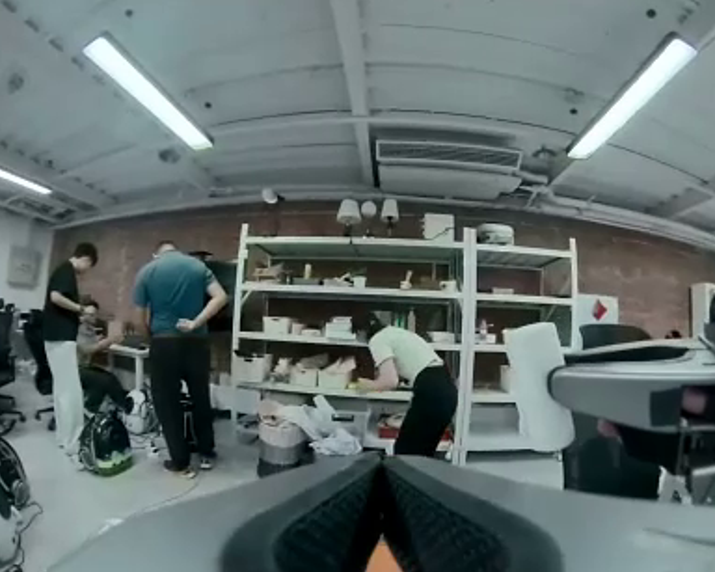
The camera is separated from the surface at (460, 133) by 2.19 metres.
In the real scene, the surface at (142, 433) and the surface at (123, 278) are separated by 2.19 metres, point to point.
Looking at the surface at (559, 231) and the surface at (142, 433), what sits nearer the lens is the surface at (142, 433).
